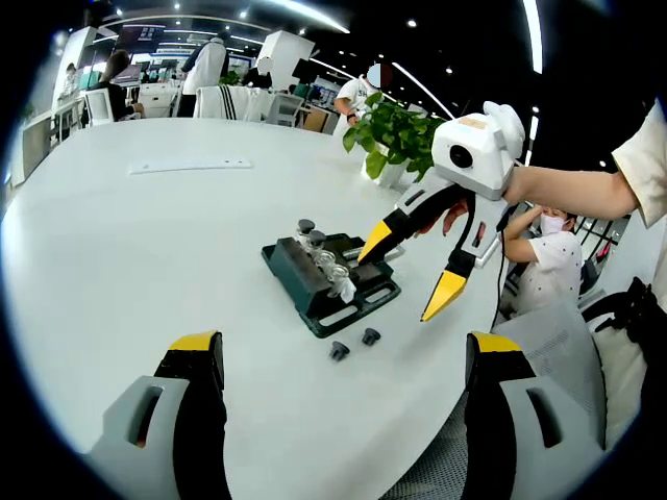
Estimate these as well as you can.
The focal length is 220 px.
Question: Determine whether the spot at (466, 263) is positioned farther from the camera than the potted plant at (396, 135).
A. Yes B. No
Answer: B

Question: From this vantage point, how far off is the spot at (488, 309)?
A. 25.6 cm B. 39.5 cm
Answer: B

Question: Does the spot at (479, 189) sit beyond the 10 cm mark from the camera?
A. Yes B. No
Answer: A

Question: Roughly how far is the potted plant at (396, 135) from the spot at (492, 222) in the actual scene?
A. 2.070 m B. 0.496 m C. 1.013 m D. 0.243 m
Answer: B

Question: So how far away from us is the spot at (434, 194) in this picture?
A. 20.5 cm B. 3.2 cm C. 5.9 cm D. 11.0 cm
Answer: A

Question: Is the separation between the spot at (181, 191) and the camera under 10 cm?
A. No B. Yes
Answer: A

